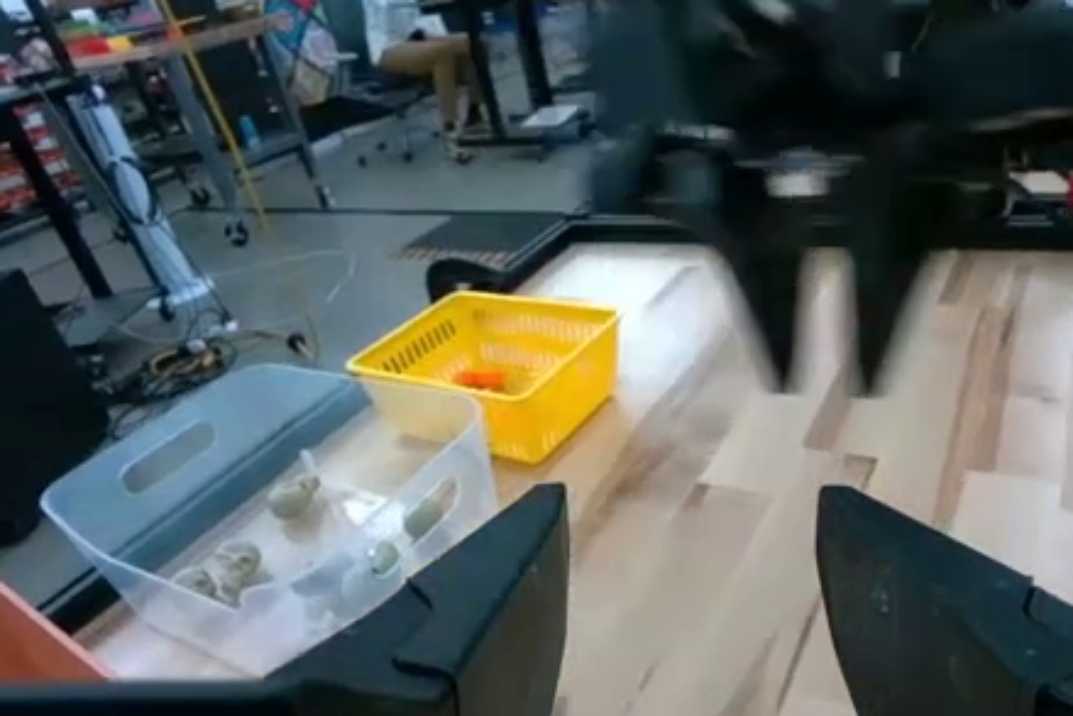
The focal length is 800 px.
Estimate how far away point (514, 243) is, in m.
3.465
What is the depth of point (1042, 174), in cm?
64.5
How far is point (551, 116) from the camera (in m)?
4.723
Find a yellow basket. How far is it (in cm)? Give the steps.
Position in the image: (531, 338)
Edge pixels: (348, 361), (613, 389)
Size in pixels = √((613 - 348)² + (389 - 361)²) = 266 px
Real size ≈ 17.2 cm
Depth = focal length · real size / size in pixels = 800 · 17.2 / 266 = 51.7 cm
